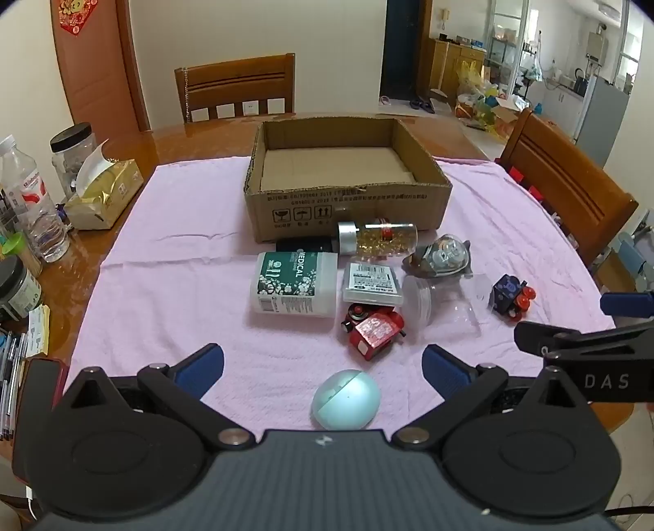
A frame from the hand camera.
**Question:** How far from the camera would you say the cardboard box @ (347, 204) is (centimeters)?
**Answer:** The cardboard box @ (347, 204) sits about 34.5 centimeters away.

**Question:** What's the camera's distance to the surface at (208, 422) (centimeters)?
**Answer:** About 6.3 centimeters from the camera.

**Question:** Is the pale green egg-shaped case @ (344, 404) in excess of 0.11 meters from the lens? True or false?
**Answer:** True.

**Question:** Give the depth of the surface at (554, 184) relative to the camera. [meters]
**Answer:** The depth is 0.505 meters.

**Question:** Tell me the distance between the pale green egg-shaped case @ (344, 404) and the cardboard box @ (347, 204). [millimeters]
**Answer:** 220 millimeters or so.

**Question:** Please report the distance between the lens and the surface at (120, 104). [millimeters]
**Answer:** About 1498 millimeters.

